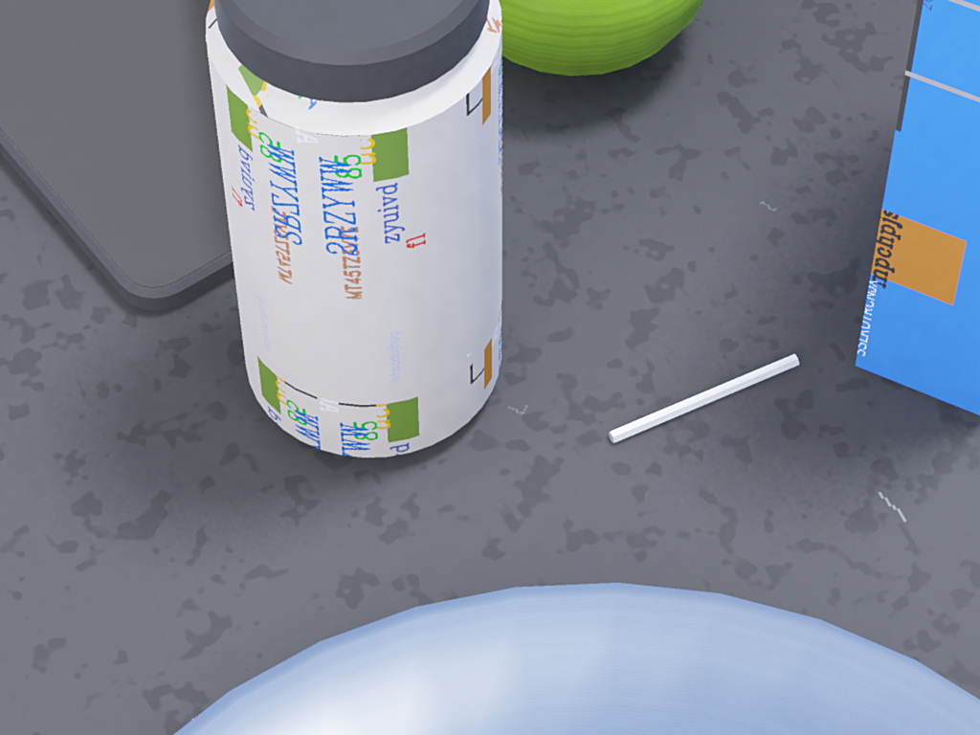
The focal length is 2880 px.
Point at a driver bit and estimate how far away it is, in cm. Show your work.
Location: (703, 398)
Edge pixels: (609, 438), (797, 359)
Apparent size = sqrt((797 - 609)**2 + (438 - 359)**2) = 204 px
Physical size ~ 5.0 cm
Distance from the camera = focal length * physical size / apparent size = 2880 * 5.0 / 204 = 70.6 cm
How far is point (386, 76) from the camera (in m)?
0.559
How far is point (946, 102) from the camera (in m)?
0.598
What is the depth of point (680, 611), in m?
0.621
